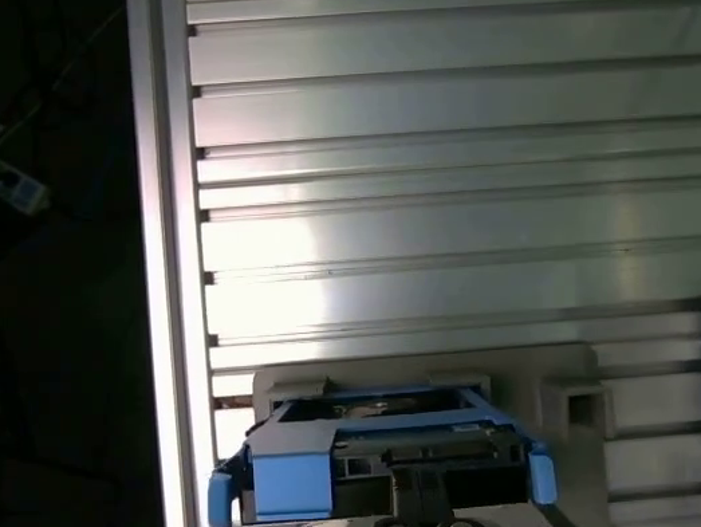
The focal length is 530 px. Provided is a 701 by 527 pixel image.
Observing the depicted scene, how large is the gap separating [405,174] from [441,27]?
99 millimetres

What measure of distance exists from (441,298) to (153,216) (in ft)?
0.62

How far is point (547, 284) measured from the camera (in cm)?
33.4

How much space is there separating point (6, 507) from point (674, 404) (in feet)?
4.35

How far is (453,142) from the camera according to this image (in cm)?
34.2

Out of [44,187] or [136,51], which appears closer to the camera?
[136,51]

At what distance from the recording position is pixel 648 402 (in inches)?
12.83

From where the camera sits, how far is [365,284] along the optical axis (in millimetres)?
338

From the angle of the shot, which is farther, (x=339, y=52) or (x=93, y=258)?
(x=93, y=258)

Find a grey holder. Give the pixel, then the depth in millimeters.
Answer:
(571, 393), 285 millimeters

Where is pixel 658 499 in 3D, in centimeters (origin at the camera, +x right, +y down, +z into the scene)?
(20.0, 15.3, 32.1)

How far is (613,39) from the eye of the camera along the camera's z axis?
13.44 inches

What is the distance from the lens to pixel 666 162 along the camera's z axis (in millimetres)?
335

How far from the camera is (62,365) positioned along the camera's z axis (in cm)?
115.2

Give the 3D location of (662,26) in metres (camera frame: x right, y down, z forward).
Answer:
(0.204, -0.156, 0.341)

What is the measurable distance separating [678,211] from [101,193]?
113.1 cm

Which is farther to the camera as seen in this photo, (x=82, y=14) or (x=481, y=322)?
(x=82, y=14)

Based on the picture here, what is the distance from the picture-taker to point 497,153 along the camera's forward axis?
13.39 inches

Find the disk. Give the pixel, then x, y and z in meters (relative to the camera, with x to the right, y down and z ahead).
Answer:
[370,433], at (0.008, 0.067, 0.204)
